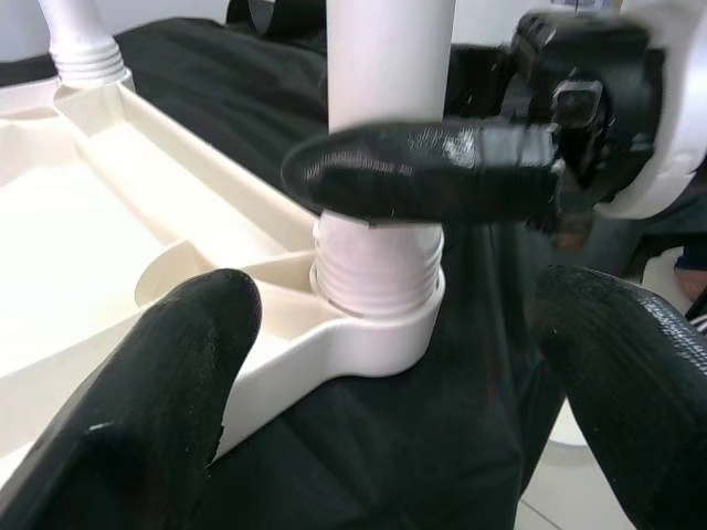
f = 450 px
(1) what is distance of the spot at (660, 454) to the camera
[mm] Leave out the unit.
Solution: 62
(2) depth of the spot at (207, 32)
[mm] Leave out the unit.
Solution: 484
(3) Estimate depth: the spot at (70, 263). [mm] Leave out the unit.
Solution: 219
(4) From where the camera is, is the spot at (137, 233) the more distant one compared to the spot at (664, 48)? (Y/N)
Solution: Y
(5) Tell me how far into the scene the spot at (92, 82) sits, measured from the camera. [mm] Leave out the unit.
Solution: 337
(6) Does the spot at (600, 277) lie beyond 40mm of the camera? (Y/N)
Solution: Y
